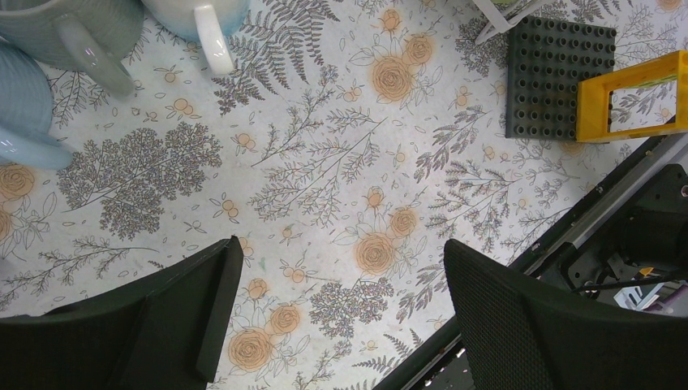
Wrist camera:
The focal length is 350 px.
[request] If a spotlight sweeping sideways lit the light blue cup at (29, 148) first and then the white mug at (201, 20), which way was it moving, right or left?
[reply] Right
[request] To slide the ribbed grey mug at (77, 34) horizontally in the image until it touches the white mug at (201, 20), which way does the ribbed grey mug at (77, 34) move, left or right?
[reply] Right
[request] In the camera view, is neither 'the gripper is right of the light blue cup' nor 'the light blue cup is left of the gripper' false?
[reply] Yes
